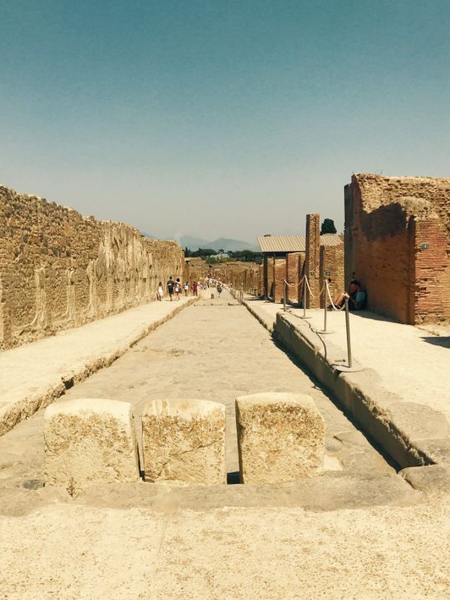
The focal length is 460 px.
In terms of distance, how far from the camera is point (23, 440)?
410cm

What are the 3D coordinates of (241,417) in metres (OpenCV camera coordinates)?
(0.10, 0.71, 2.82)

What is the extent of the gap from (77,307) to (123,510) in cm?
1026

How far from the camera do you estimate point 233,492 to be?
8.64ft

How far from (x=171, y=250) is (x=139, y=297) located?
34.9 ft

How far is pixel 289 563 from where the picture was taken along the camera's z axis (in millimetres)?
1952

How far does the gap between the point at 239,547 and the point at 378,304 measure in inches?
448

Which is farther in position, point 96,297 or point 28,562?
point 96,297

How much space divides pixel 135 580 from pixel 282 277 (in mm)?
21194

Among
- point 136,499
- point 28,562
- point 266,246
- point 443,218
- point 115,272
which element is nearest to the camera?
point 28,562

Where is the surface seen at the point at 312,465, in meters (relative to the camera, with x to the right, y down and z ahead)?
(0.53, 1.00, 2.82)

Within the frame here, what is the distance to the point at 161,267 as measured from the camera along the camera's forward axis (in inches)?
1071

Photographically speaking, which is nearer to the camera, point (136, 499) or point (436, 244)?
point (136, 499)

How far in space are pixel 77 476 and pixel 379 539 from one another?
1.72 metres

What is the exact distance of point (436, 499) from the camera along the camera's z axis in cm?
250

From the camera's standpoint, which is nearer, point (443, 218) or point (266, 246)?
point (443, 218)

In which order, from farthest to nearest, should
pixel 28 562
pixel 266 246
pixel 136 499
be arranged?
pixel 266 246, pixel 136 499, pixel 28 562

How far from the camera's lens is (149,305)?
2145cm

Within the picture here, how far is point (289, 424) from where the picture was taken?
2810mm

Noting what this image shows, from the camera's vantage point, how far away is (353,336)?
8459mm

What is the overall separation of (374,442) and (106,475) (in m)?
2.40

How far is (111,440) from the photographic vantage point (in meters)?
2.77

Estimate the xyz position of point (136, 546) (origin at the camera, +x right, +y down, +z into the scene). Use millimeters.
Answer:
(-399, 1110, 2108)
